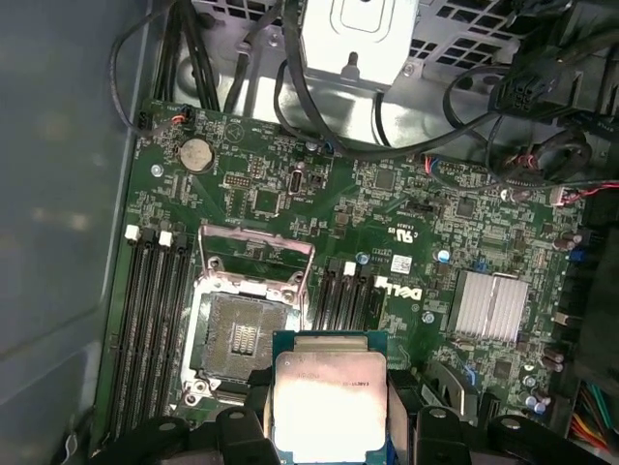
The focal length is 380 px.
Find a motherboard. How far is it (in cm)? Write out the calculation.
Position in the image: (465, 268)
Endpoints: (115, 273), (550, 338)
Size in pixels = sqrt((550 - 115)**2 + (338 - 273)**2) = 440 px
Actual size ~ 30.7 cm
Distance = focal length * actual size / size in pixels = 380 * 30.7 / 440 = 26.5 cm
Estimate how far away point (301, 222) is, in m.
0.257
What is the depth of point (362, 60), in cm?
17.0
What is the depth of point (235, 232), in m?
0.252
